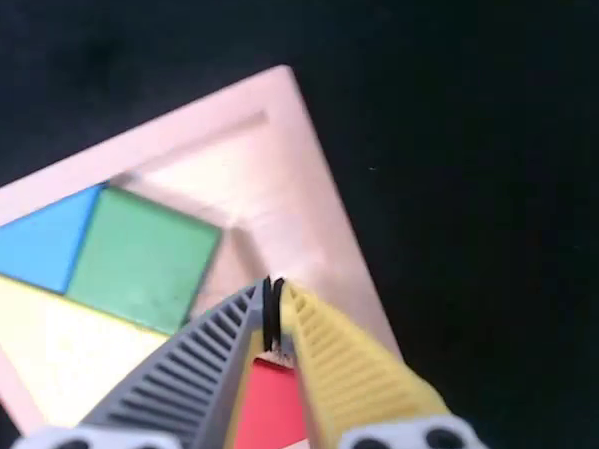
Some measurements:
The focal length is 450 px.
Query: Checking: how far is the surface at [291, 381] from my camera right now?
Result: 145 mm.
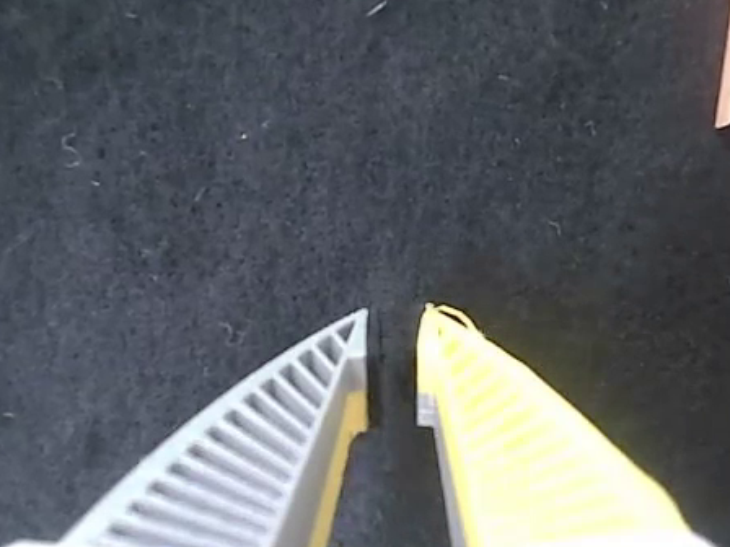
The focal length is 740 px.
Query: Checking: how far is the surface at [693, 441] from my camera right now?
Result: 132 mm.
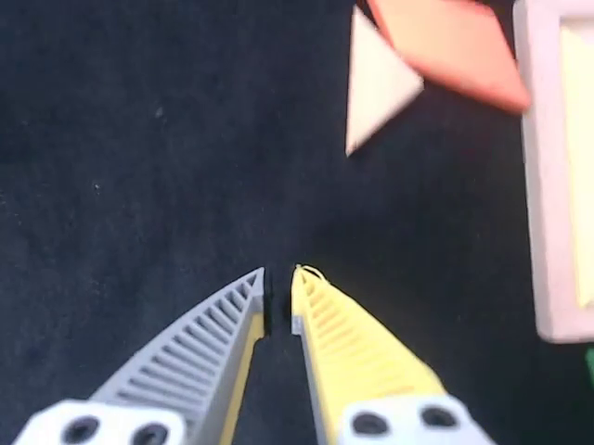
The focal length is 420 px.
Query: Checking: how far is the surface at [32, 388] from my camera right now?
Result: 150 mm.
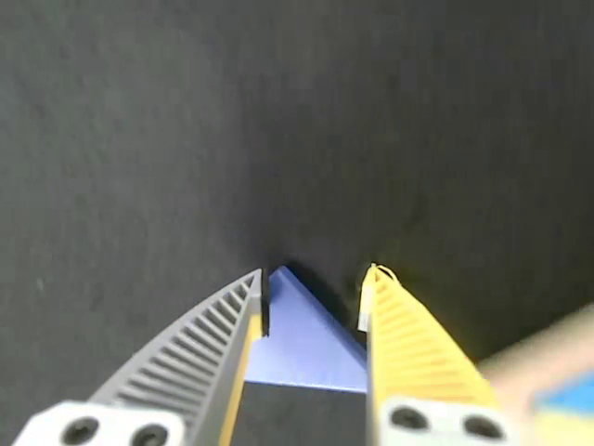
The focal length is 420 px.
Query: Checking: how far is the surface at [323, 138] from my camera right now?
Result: 105 mm.
